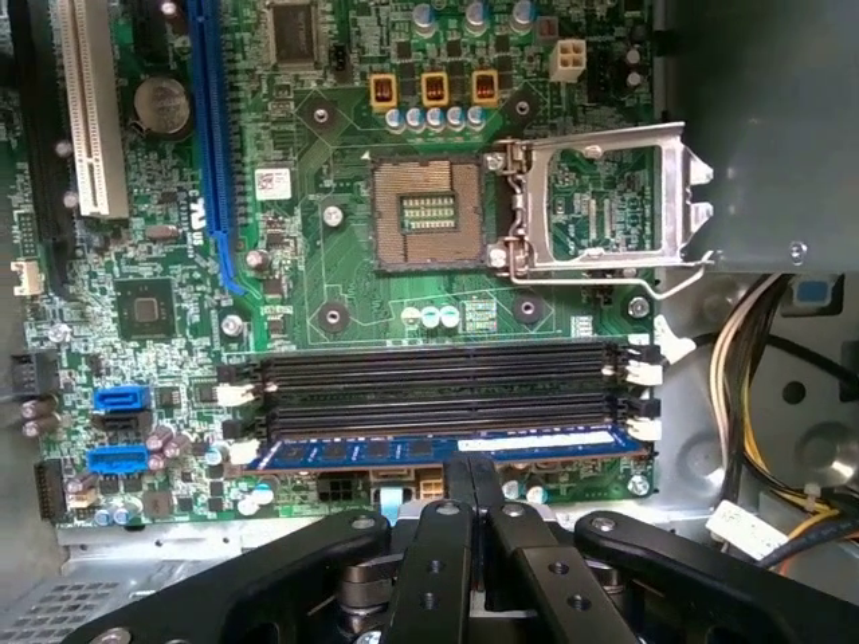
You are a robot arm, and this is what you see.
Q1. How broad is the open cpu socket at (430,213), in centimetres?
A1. 3.9

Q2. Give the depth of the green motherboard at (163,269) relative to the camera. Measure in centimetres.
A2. 20.0

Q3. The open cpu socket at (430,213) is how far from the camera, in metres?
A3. 0.199

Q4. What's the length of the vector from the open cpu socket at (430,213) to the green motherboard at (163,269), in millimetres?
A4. 103

